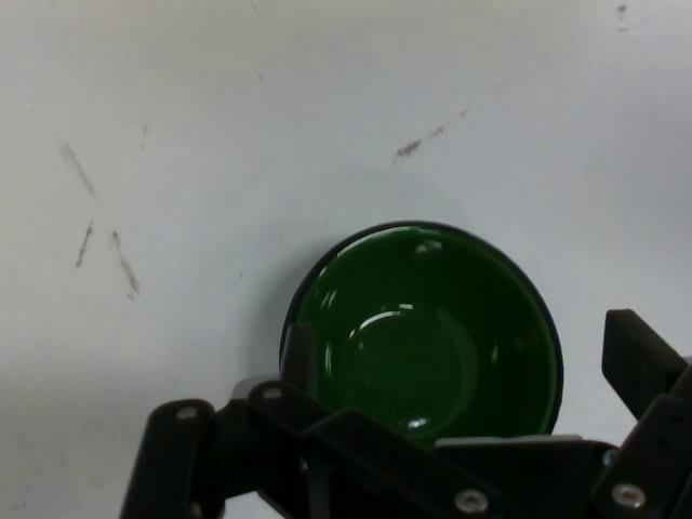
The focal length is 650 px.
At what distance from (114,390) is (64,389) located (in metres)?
0.02

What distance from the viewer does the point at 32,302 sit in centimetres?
31.2

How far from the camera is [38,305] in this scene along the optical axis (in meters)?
0.31

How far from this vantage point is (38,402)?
0.30 meters

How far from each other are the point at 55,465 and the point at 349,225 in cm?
17.8

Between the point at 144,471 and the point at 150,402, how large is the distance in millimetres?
204

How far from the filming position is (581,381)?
1.115 feet

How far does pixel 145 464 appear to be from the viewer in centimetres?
11.3

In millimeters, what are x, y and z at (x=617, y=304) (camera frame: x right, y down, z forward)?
(147, 25, 357)

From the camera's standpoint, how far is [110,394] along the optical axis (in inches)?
11.95

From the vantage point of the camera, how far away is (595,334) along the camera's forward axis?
13.72 inches

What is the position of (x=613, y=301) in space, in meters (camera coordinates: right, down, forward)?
(0.144, 0.023, 0.357)

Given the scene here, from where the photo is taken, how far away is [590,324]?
0.35 metres

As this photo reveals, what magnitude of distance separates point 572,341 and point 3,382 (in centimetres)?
27.8
